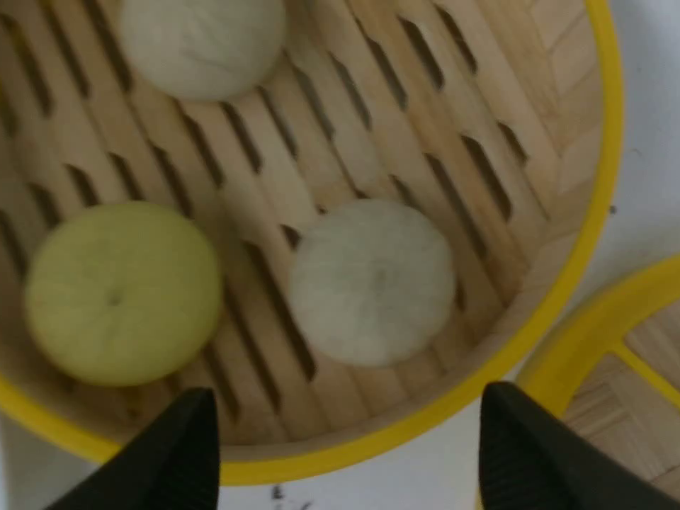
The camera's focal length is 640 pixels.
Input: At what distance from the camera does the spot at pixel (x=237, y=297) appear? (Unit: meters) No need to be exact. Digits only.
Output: 0.22
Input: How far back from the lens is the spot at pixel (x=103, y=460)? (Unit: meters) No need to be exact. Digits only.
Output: 0.17
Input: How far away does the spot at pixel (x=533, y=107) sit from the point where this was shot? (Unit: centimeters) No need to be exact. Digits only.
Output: 23
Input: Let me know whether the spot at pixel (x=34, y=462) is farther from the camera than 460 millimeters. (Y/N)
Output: N
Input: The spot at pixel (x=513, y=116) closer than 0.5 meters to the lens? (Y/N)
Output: Y
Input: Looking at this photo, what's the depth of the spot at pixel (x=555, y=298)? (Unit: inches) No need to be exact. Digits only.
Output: 8
